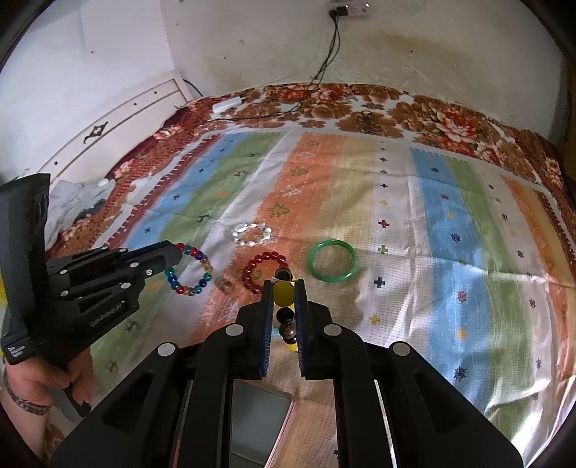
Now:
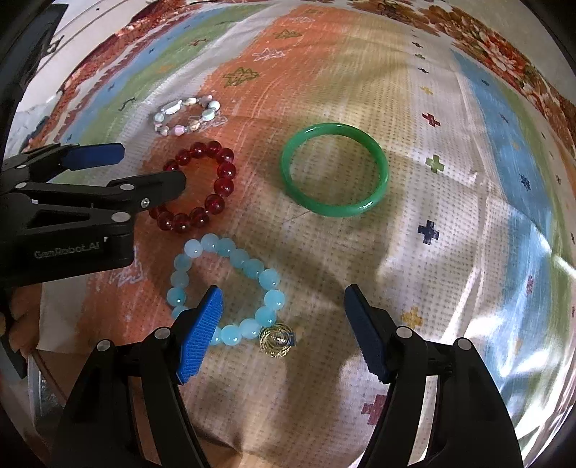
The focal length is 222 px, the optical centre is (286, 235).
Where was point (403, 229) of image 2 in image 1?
[366, 283]
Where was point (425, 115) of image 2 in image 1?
[380, 222]
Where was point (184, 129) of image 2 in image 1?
[254, 243]
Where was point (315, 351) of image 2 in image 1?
hidden
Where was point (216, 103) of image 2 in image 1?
[269, 229]
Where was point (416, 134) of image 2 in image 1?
[372, 236]
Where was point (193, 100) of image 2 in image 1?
[254, 225]
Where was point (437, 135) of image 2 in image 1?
[385, 233]
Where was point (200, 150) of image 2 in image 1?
[267, 256]
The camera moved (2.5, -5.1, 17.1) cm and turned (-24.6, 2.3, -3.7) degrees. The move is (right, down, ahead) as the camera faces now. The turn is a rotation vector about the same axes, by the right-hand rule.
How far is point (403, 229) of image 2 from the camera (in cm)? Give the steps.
Match in image 1: (366, 283)
Lens distortion: too large to triangulate
Depth by eye: about 12.4 cm
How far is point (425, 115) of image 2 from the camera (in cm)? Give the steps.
Match in image 1: (380, 222)
Lens distortion: too large to triangulate
Depth by eye: about 15.2 cm
